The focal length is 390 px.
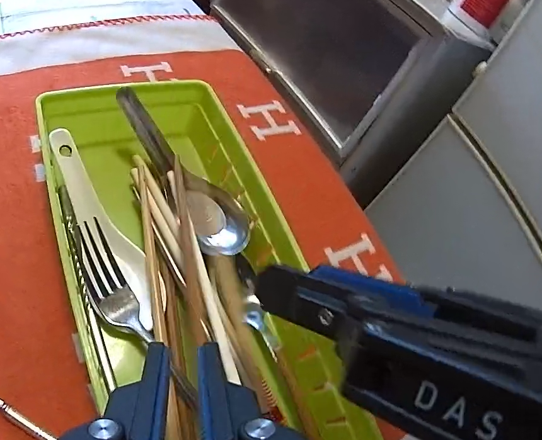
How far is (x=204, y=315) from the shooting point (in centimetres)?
19.1

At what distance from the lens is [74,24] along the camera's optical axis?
0.323 metres

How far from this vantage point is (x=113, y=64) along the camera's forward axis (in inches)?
12.05

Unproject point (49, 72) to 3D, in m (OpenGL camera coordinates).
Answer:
(-0.181, 0.132, -0.275)

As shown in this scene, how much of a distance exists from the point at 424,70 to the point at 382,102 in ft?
0.324

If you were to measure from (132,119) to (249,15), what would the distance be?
736 mm

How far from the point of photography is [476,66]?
0.553 meters

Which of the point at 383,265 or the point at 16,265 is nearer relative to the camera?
the point at 16,265

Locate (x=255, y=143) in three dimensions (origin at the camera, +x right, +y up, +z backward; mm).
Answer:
(-11, 61, -310)

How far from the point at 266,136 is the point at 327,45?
0.472 metres

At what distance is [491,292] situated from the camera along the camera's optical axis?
537 mm

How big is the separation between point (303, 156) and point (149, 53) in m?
0.175

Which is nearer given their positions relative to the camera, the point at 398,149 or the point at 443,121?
the point at 443,121

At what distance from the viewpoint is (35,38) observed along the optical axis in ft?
0.963

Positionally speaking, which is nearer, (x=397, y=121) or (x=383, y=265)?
(x=383, y=265)

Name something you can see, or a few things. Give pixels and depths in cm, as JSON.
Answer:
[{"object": "white spoon", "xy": [71, 168], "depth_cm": 19.2}, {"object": "green utensil tray", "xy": [96, 105], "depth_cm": 22.4}, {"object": "grey appliance", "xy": [323, 29], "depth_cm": 68.7}, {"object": "fork", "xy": [109, 281], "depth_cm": 18.5}]

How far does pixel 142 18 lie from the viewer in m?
0.365

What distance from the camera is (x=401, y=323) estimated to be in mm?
85
